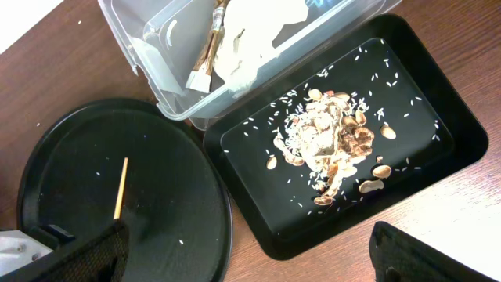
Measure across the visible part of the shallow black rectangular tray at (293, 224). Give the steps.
Real size ≈ 27.6 cm
Edges: (234, 198), (444, 76)
Size in the image = √((444 − 234)² + (198 − 76)²) = 243 px
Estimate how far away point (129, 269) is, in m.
0.383
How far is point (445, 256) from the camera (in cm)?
6.7
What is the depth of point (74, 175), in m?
0.406
